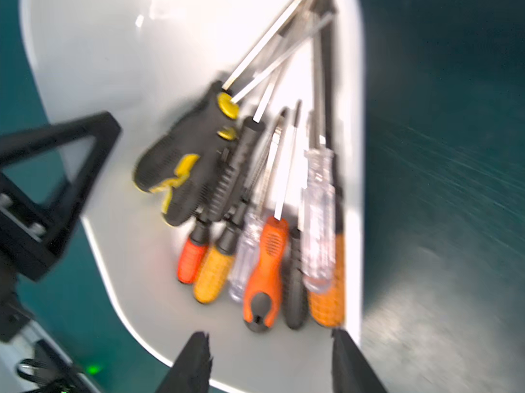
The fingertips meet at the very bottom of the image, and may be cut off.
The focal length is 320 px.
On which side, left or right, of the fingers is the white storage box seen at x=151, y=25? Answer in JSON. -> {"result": "left"}
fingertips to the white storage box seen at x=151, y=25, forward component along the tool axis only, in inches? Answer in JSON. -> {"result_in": 5.7}
